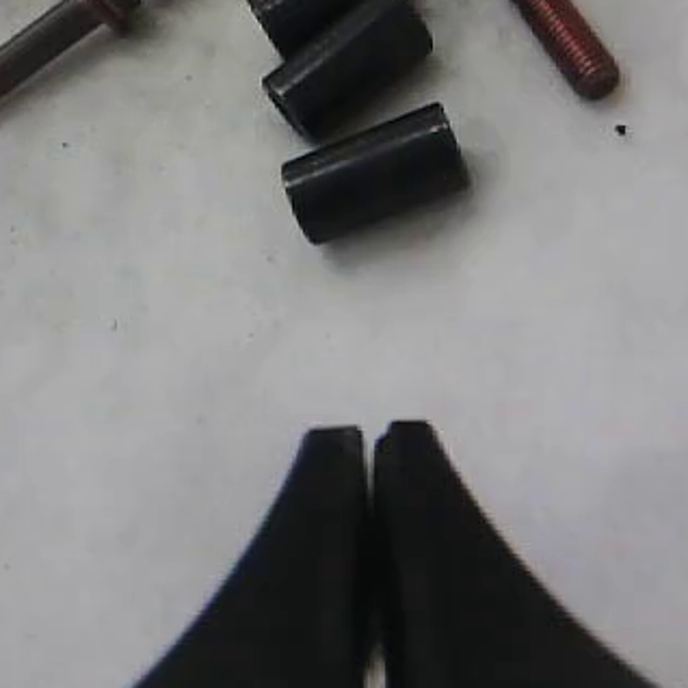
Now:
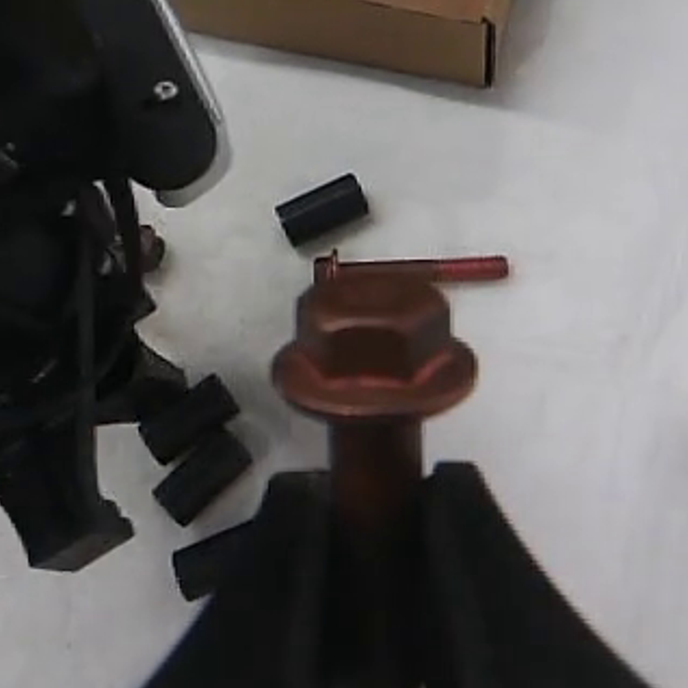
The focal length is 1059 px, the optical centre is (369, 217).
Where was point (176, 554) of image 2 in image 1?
[286, 167]
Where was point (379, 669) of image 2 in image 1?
moved
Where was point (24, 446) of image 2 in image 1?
moved
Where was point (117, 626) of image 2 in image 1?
[194, 293]
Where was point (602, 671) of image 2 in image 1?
on the gripper
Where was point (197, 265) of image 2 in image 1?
out of view
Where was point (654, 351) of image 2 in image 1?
out of view
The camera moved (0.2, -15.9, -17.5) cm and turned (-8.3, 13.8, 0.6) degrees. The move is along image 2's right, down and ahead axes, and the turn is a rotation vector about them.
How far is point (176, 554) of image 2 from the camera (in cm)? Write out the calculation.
In image 1: (286, 167)
Lens distortion: small
With the camera's turn undone = (286, 167) rotated by (8.3, -13.8, -0.6) degrees = (13, 6)
Shift in y = 6 - 554 = -548 px
Pixels from centre = 6 - 217 = -211 px
Depth = (focal length · move down - pixels from centre · move ahead) / shift = (1059 · (-15.9) - (-211) · (-17.5)) / (-548) = (-16838.1 - 3692.5) / (-548) = -20530.6 / (-548) = 37.5 cm
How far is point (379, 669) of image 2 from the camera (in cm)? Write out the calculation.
In image 1: it moved, so can't triangulate
Depth ≈ 10.7 cm
